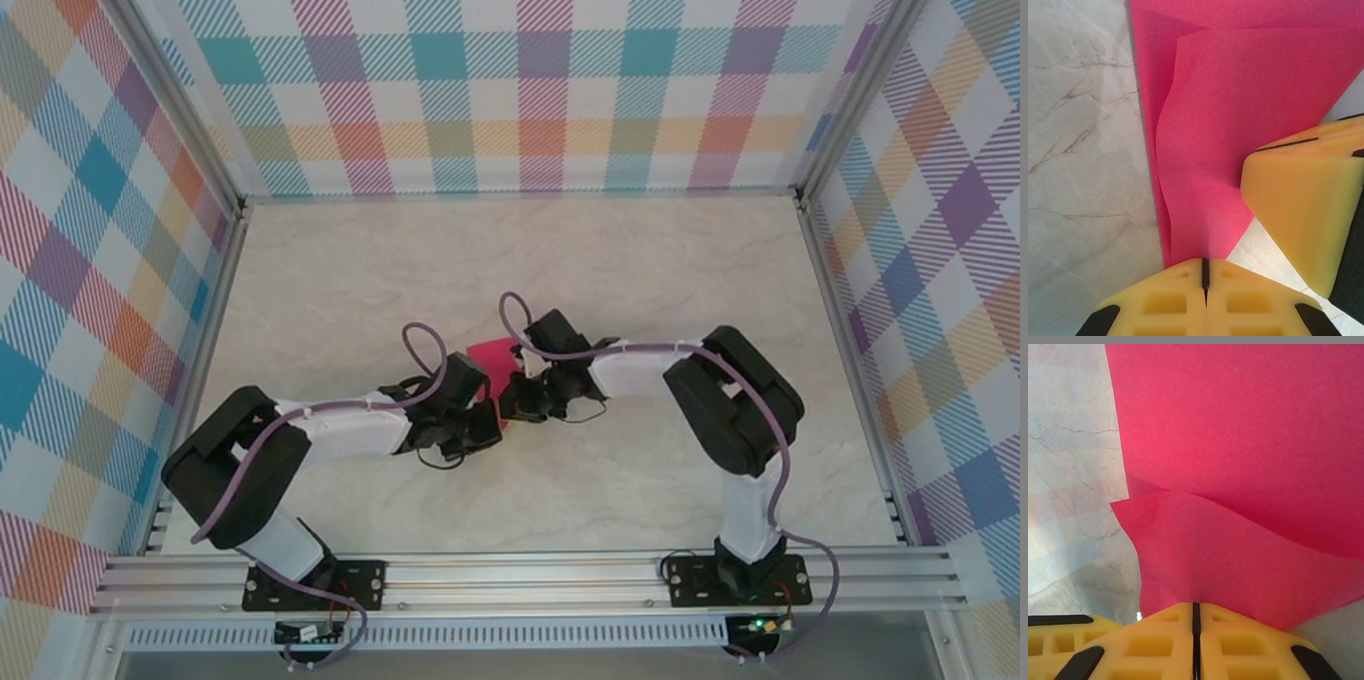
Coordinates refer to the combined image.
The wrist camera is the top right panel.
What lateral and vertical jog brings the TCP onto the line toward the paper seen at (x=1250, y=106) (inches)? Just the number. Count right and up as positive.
(+0.5, +2.1)

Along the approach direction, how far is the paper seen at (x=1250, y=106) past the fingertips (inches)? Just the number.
0.6

